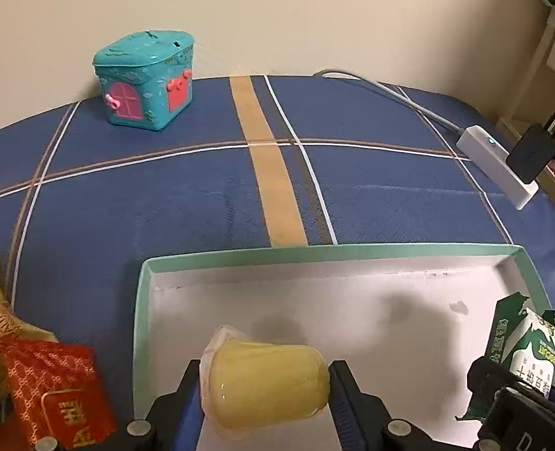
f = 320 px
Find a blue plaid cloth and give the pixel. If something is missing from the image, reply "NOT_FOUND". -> [174, 202]
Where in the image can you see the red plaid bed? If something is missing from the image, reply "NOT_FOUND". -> NOT_FOUND
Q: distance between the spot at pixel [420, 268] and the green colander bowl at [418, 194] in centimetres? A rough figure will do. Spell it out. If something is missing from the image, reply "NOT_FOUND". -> NOT_FOUND
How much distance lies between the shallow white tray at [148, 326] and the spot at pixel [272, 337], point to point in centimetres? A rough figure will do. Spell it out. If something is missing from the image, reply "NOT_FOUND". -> seven centimetres
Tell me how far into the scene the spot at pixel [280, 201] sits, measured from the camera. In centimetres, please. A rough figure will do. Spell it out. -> twenty-four centimetres
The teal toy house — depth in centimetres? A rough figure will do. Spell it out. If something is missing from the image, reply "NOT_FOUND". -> twenty-four centimetres
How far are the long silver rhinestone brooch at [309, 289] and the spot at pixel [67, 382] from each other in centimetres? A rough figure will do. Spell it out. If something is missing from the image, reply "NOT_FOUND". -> NOT_FOUND
